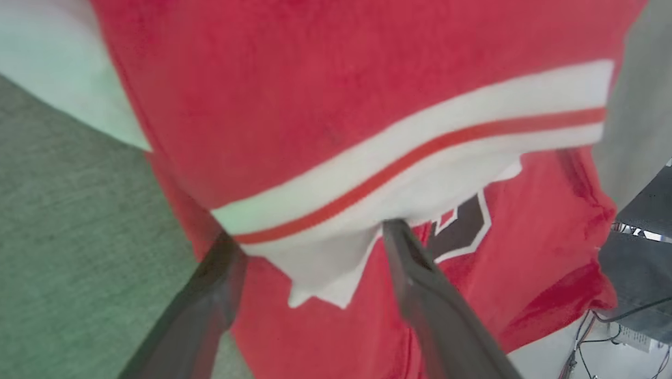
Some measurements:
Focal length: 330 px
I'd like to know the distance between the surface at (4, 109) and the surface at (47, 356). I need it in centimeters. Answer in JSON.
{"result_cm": 6.4}
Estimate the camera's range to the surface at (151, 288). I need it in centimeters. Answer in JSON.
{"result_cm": 9.5}
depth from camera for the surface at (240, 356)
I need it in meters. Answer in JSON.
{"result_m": 0.122}
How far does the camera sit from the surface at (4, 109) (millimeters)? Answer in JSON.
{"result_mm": 68}
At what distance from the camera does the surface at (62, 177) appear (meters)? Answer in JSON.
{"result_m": 0.077}
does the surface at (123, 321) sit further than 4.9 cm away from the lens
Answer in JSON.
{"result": true}
